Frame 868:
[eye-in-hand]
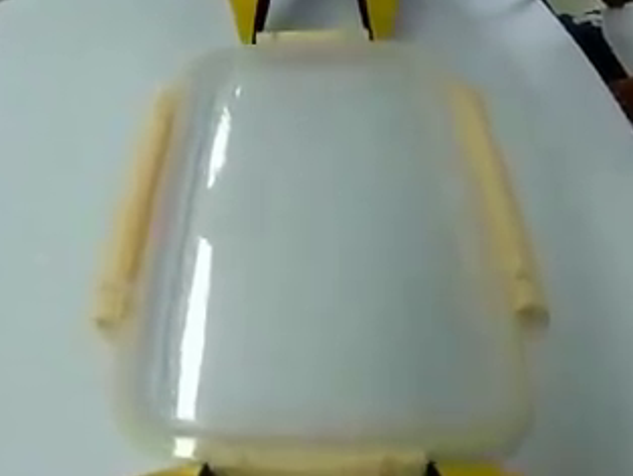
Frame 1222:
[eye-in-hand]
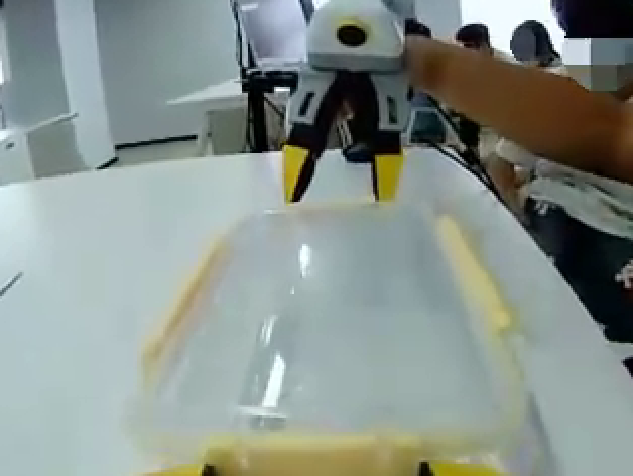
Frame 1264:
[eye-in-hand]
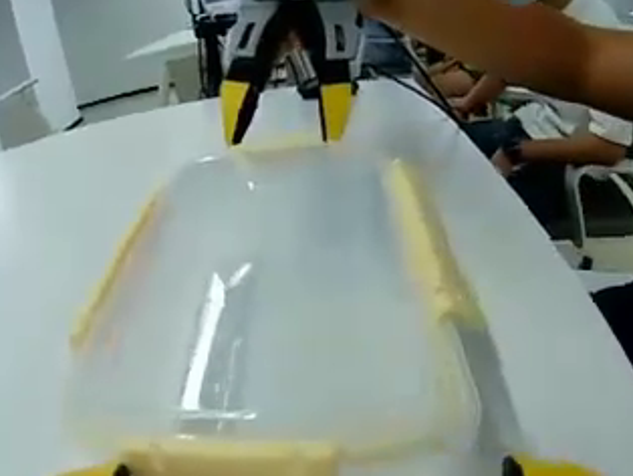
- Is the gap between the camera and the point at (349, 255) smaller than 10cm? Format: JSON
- {"value": false}
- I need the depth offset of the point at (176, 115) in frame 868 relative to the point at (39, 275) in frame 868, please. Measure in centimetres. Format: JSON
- {"value_cm": 4.0}
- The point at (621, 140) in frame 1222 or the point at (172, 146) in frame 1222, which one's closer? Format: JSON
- {"value": "point at (621, 140) in frame 1222"}
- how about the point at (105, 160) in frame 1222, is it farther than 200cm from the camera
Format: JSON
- {"value": true}
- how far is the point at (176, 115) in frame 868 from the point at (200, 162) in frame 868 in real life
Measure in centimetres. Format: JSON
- {"value_cm": 3.5}
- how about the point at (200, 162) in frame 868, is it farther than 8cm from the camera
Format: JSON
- {"value": true}
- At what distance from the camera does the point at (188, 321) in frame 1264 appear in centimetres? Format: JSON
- {"value_cm": 26.4}
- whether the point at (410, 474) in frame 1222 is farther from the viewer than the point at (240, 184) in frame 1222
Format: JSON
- {"value": false}
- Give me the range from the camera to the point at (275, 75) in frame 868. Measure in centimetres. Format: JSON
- {"value_cm": 21.5}
